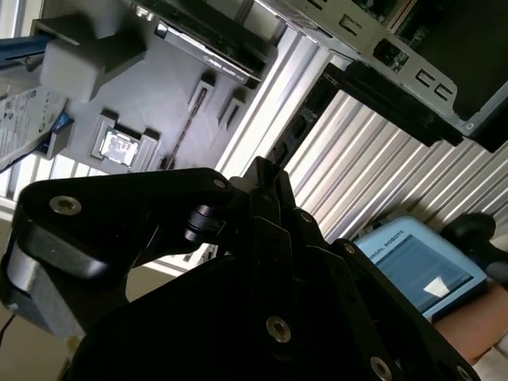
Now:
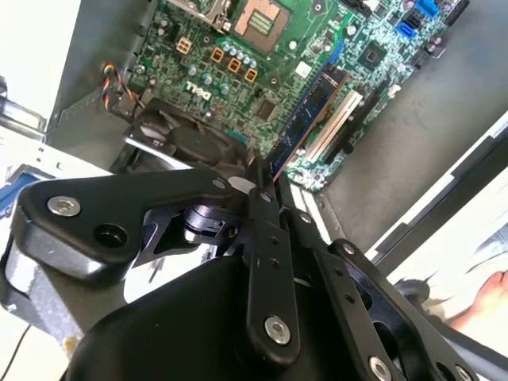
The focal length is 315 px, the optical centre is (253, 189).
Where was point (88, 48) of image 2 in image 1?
out of view
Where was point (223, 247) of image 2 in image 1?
on the gripper
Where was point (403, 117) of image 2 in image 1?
out of view
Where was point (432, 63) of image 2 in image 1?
out of view
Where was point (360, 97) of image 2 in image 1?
out of view
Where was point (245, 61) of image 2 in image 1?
out of view
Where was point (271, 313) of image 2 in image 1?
on the gripper
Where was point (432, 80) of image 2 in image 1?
out of view
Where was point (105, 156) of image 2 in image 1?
out of view
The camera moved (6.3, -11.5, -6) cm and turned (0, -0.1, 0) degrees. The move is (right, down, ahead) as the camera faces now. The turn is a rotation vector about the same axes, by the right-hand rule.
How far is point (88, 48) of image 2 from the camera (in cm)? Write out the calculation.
Same point in image 1: out of view, so can't triangulate
Depth ≈ 19.1 cm
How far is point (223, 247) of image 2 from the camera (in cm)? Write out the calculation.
Same point in image 1: it moves with the camera, so can't triangulate
Depth ≈ 11.1 cm
